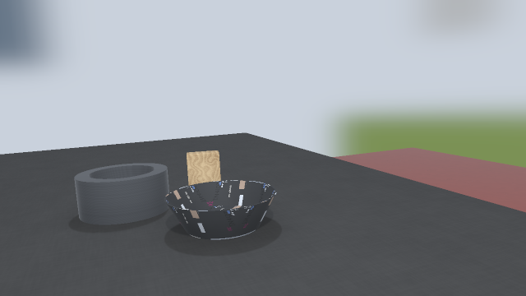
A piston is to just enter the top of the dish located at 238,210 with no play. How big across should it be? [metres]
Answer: About 0.112 m.
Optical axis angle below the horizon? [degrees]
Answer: About 9°.
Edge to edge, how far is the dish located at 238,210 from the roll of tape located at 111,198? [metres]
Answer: About 0.034 m.
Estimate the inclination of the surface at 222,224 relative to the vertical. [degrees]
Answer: About 28°.
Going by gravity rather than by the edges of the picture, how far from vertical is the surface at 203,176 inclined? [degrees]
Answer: About 0°.
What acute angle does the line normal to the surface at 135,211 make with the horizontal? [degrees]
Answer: About 0°.
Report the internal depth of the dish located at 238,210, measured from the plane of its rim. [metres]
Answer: About 0.026 m.
